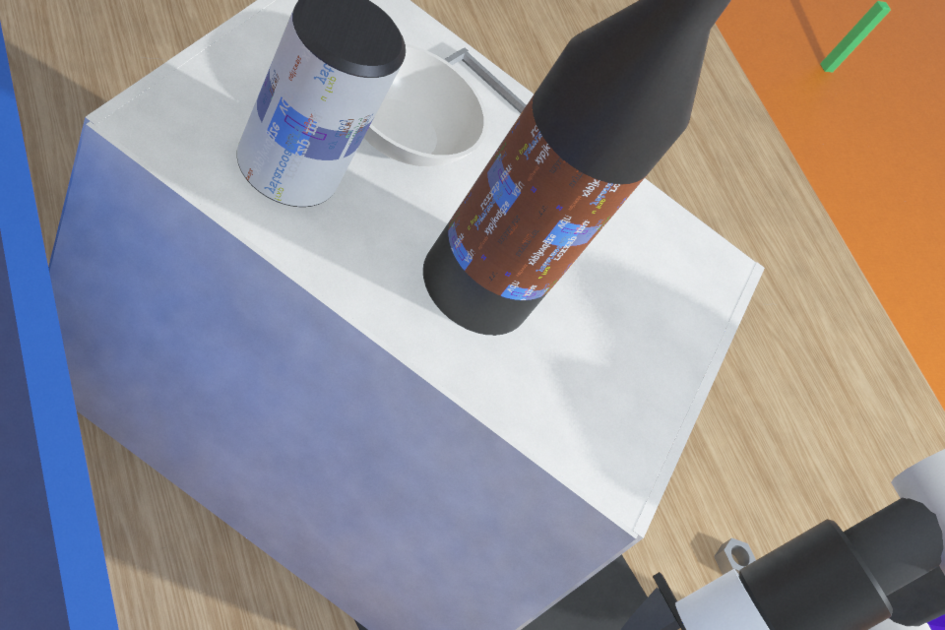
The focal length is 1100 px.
the bowl at (x=428, y=113) vs the can at (x=319, y=98) closest: can
depth at the hex key at (x=486, y=77) (millimetres): 825
the nut at (x=734, y=549) depth estimate (millimetres): 1052
